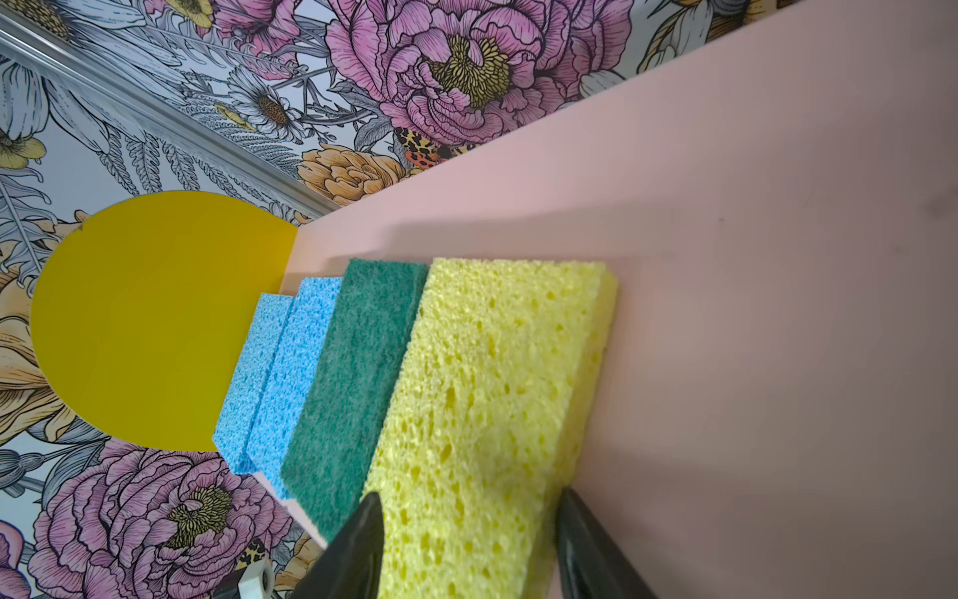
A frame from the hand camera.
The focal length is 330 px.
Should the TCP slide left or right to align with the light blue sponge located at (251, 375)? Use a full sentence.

The side of the gripper that the light blue sponge located at (251, 375) is on is the left.

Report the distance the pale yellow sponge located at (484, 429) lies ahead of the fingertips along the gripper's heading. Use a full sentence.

The pale yellow sponge located at (484, 429) lies ahead of the gripper tips, along the gripper axis, by 15 millimetres.

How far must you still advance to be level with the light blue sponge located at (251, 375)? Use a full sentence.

In the pointing direction, the distance still to close between the jaws and the light blue sponge located at (251, 375) is 152 millimetres.

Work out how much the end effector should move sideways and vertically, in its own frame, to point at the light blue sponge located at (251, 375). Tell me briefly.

Go 166 millimetres left and 66 millimetres down.

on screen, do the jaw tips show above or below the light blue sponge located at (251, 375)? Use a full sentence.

The jaw tips appear below the light blue sponge located at (251, 375) in the photo.

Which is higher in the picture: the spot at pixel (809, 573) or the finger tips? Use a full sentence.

The finger tips are higher in the picture.

